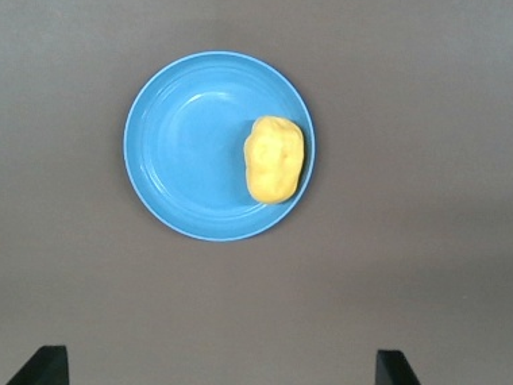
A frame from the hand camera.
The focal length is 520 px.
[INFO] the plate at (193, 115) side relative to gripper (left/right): left
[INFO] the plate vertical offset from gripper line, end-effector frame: up: 0.07m
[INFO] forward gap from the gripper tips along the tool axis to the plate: 0.41m
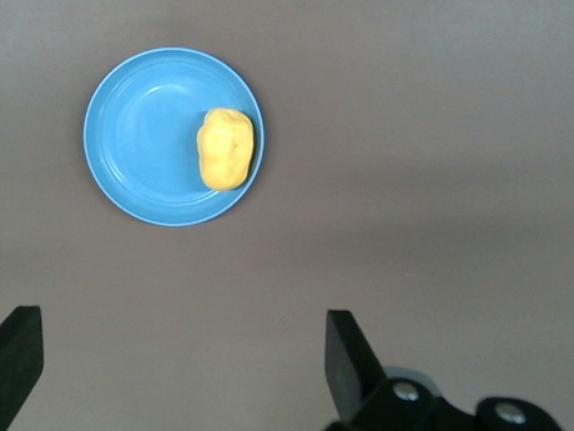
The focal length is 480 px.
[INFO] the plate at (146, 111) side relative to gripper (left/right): left
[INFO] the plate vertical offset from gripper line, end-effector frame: up: 0.05m
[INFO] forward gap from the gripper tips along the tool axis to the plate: 0.39m
